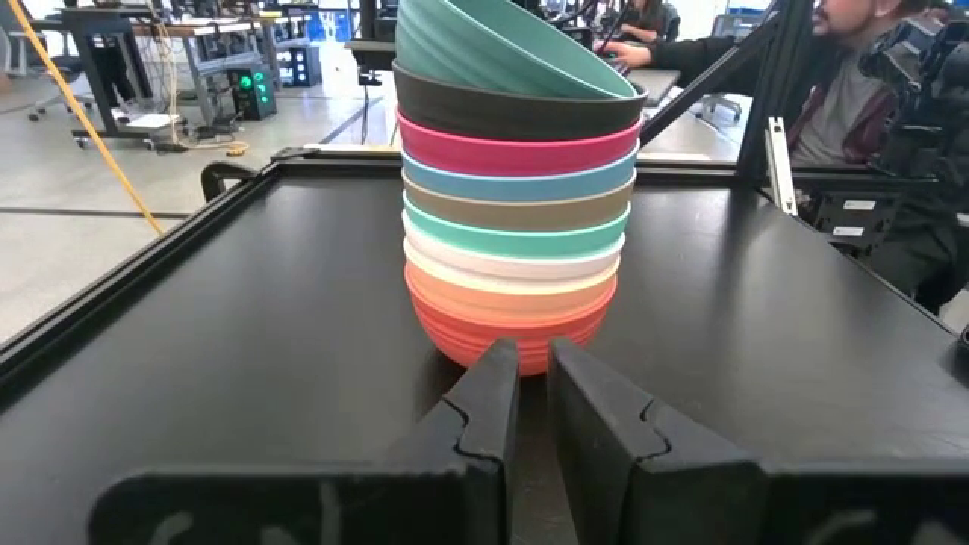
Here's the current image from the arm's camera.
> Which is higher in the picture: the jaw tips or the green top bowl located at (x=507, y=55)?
The green top bowl located at (x=507, y=55)
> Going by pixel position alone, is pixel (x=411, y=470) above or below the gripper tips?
Below
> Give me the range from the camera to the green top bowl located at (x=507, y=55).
About 22.1cm
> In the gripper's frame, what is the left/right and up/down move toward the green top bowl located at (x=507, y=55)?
0.2cm to the left / 7.4cm up
